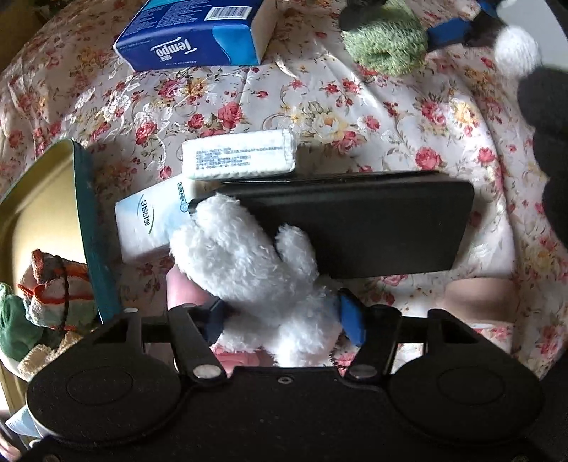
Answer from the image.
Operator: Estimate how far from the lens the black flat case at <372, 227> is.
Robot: Around 0.137 m.
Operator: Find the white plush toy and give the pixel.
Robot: <248, 270>
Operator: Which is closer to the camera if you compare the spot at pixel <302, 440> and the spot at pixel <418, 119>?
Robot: The spot at pixel <302, 440>.
